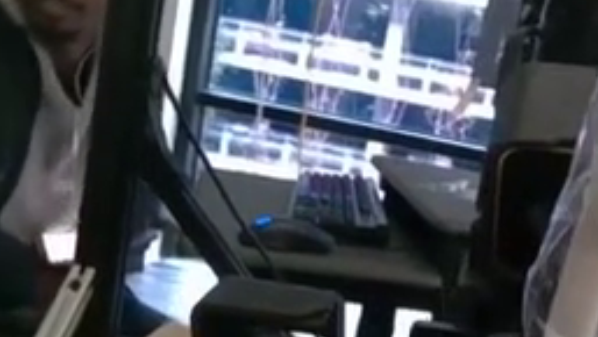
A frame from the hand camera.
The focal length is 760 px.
Need depth of the surface at 264,10 from the camera. In mm, please. Tell me briefly.
=> Close to 3588 millimeters.
The surface at 417,305 farther than the surface at 594,205 by (mm)? Answer in a sentence.
=> The surface at 417,305 is 969 millimeters farther back.
So how far is the surface at 417,233 from the surface at 191,26 (mm)? Tell me briefly.
=> Close to 2705 millimeters.
What's the depth of the surface at 161,228 in this frame (mm)? Answer in a sentence.
=> The camera is 748 millimeters from the surface at 161,228.
Is the distance from the camera to the surface at 550,45 greater than the distance to the surface at 191,26? True or false?
=> False.
